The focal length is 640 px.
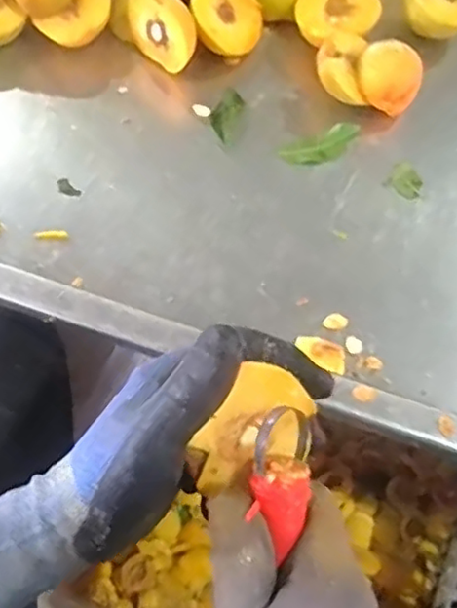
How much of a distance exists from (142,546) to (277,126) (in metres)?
0.387

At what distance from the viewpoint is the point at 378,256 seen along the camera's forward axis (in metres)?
0.477

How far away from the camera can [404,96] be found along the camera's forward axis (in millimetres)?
517

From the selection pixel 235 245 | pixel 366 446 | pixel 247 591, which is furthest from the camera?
pixel 366 446

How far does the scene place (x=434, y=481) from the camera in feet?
2.095

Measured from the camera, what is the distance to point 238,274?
1.514 ft

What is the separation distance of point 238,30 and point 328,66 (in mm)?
85

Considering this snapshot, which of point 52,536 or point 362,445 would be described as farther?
point 362,445

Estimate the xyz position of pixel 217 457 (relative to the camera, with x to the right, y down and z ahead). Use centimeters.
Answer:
(-0.5, 6.8, 28.0)

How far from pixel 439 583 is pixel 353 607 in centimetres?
39.3

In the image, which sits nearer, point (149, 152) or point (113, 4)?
point (149, 152)

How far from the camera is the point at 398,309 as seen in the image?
1.509 feet

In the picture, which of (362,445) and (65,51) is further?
(362,445)

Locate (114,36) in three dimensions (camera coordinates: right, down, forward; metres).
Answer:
(-0.098, -0.226, 0.559)

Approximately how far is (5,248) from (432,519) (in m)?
0.468

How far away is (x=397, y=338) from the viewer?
44.7 cm

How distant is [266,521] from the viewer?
26.5 centimetres

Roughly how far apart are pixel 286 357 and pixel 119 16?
0.397 metres

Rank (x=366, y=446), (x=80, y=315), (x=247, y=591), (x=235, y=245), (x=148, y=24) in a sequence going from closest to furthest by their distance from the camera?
(x=247, y=591) → (x=80, y=315) → (x=235, y=245) → (x=148, y=24) → (x=366, y=446)

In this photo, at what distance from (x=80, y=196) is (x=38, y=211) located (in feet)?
0.109

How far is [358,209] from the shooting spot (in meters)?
0.492

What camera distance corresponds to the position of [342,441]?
671mm

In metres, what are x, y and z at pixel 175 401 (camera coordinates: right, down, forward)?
(-0.021, 0.039, 0.248)
